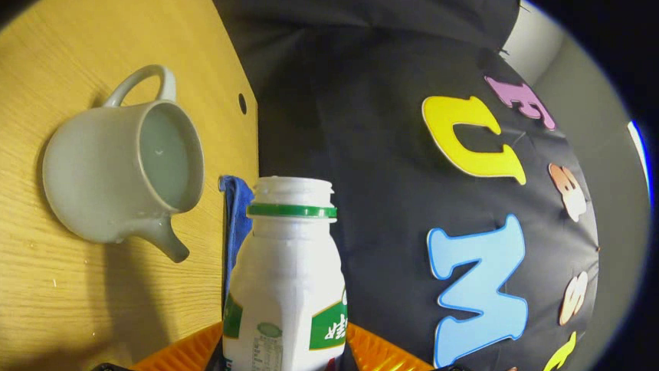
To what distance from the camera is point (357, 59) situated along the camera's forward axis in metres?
0.663

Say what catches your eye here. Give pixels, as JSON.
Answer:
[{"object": "teapot", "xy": [119, 166]}, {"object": "water bottle", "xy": [286, 320]}, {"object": "blue cloth", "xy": [235, 205]}, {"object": "wooden table", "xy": [11, 275]}]

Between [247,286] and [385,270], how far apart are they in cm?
39.8

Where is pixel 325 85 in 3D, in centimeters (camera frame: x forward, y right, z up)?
(62.8, 0.1, 31.6)

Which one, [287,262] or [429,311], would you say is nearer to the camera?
[287,262]

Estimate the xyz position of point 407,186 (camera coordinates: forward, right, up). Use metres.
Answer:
(0.496, 0.165, 0.001)

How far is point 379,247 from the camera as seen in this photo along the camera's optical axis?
446 mm

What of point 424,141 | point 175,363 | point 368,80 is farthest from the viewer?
point 368,80

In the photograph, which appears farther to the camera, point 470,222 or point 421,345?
point 470,222

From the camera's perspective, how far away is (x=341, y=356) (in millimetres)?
87

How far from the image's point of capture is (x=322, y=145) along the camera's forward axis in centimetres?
55.2

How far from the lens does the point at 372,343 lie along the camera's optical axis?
93 millimetres

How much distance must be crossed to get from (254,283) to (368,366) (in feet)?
0.208

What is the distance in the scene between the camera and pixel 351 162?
0.528 metres

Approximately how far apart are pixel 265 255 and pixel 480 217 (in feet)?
1.729

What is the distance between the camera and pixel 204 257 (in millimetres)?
242

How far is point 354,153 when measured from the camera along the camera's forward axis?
0.536 m

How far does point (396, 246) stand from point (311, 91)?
48.9 centimetres
